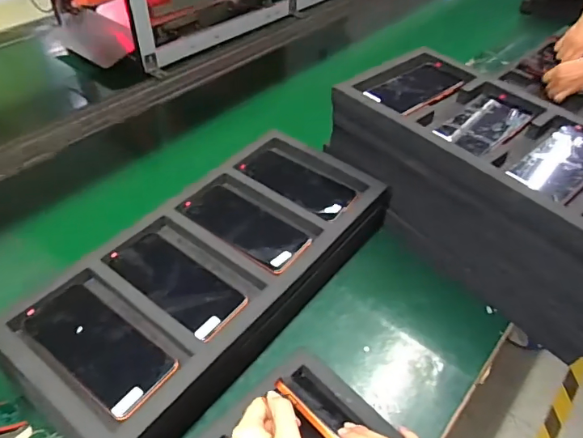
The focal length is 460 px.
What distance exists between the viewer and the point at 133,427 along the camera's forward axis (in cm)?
42.6

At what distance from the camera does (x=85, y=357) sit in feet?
1.580

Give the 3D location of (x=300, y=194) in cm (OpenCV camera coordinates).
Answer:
(1.4, -3.5, 68.3)

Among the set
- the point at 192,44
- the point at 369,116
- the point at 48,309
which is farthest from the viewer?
the point at 192,44

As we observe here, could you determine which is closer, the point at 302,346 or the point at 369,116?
the point at 302,346

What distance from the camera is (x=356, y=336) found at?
1.961ft

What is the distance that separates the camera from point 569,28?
117.7 cm

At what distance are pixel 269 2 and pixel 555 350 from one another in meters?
1.193

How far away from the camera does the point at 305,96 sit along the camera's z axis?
4.292 feet

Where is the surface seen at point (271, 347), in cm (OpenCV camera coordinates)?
(-2.5, 16.2, 57.8)

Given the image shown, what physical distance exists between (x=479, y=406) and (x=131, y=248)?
1.087 m

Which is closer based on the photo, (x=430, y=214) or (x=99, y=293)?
(x=99, y=293)

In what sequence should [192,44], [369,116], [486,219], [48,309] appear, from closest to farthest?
[48,309] → [486,219] → [369,116] → [192,44]

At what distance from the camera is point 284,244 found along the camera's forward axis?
61.6cm

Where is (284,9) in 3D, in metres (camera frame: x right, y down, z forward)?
(-0.020, -0.618, 1.398)

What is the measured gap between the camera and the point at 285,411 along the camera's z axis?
0.426 metres

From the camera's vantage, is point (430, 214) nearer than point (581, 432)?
Yes

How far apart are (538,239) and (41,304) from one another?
1.883ft

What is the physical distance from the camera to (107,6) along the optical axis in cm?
128.2

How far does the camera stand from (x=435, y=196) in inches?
25.96

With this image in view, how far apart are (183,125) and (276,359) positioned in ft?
2.648

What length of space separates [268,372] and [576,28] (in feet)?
3.794

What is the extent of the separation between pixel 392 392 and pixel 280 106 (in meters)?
0.925
